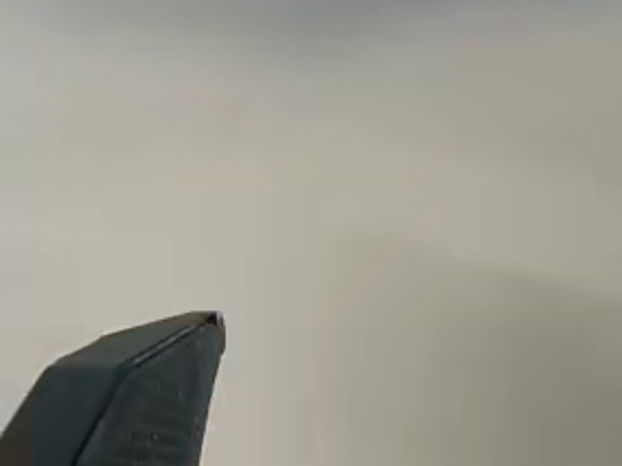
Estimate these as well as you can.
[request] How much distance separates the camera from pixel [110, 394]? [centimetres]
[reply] Roughly 7.3cm from the viewpoint.
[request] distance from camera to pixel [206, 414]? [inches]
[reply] Roughly 3.7in.
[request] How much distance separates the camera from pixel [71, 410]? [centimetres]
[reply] About 7.2cm.
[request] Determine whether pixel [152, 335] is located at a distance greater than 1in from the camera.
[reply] Yes
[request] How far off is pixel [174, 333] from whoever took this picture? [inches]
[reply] It's roughly 3.5in from the lens.
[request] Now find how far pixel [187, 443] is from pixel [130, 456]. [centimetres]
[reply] 1.2cm
